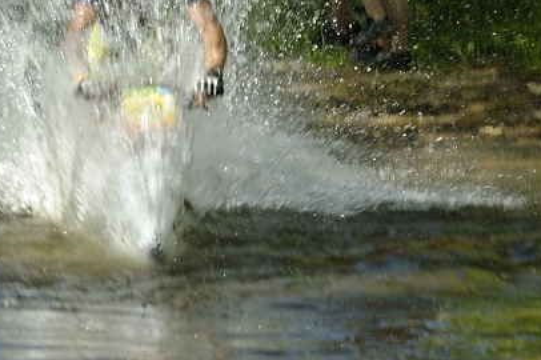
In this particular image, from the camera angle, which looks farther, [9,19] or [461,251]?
[9,19]

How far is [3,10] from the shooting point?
22.3 m

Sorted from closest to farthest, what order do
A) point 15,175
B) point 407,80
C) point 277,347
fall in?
1. point 277,347
2. point 15,175
3. point 407,80

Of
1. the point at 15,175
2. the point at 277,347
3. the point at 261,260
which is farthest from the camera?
the point at 15,175

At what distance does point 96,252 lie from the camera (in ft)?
43.6

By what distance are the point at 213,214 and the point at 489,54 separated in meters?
5.62

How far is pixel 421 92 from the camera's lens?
730 inches

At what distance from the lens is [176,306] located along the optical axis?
11.9 metres

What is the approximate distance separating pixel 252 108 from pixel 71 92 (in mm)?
3262

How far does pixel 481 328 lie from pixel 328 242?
2269 millimetres

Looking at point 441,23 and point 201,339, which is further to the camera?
point 441,23

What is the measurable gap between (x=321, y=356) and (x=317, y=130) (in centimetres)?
682

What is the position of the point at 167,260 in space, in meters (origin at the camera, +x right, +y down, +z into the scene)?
(-0.39, 0.30, 13.00)

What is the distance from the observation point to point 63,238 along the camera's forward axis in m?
13.8

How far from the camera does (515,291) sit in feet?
39.3

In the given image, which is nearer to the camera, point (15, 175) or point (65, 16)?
point (15, 175)

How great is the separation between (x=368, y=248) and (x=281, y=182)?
2251mm

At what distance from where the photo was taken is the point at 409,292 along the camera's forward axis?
1199 cm

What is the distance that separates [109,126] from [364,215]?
1.10 m

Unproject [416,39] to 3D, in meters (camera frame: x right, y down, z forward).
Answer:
(0.85, -0.82, 20.11)

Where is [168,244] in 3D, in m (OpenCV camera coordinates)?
(-0.39, 0.25, 13.40)

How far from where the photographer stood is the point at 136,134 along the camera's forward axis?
1372 centimetres

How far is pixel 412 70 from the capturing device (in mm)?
19319
